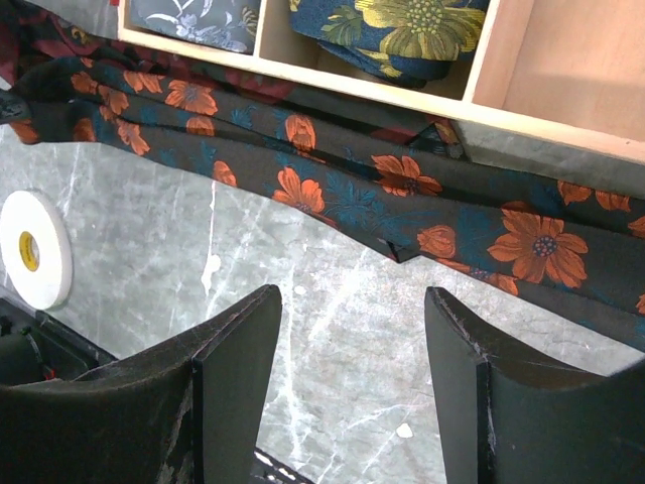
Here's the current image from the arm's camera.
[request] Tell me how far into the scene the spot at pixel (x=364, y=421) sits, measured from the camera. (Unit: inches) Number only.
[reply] 11
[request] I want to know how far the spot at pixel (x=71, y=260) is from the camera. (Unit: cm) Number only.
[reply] 45
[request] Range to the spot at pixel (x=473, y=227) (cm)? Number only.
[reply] 20
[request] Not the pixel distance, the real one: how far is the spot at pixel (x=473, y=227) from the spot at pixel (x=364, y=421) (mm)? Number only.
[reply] 147
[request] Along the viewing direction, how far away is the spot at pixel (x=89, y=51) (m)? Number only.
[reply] 0.35
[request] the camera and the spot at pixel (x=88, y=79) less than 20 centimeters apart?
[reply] no
